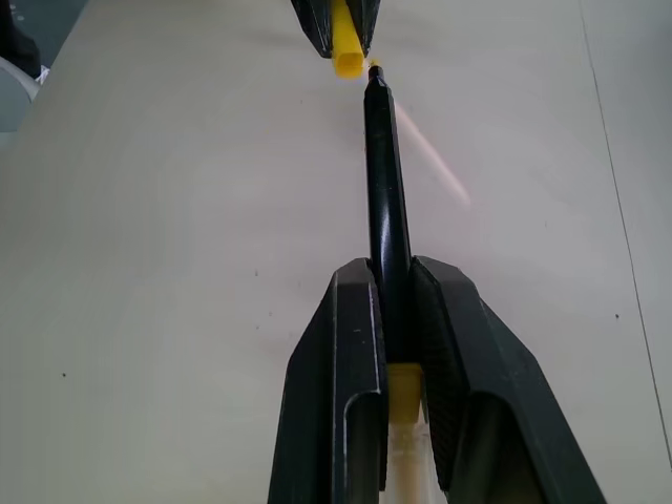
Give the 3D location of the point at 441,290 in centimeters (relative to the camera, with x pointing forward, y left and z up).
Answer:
(7.3, -2.0, -0.7)

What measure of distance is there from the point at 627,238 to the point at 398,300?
0.269 metres

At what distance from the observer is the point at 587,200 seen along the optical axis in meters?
0.284

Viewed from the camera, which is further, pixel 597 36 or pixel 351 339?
pixel 597 36

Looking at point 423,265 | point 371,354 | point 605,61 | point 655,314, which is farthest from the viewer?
point 605,61

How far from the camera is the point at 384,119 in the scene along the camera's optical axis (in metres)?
0.117

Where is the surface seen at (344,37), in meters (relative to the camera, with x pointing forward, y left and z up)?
(0.120, -0.004, 0.062)

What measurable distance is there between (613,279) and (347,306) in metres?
0.258

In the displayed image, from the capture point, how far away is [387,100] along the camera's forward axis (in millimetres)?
123

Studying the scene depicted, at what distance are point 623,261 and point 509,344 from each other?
263mm

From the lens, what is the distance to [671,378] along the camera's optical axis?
9.50 inches

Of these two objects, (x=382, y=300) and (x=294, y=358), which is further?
(x=382, y=300)

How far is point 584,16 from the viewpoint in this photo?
0.381 m

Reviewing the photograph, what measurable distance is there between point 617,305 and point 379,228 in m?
0.230

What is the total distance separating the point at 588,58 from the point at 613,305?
0.760 ft

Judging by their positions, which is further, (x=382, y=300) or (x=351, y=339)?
(x=382, y=300)

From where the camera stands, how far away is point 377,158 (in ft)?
0.354

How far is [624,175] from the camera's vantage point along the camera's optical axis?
12.01 inches

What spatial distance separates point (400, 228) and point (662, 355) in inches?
9.66

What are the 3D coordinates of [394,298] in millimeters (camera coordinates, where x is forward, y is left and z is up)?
(88, -13, -10)

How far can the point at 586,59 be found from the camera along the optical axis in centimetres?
35.5

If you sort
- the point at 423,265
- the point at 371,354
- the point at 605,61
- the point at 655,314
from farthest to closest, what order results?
1. the point at 605,61
2. the point at 655,314
3. the point at 423,265
4. the point at 371,354

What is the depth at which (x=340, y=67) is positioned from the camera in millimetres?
121
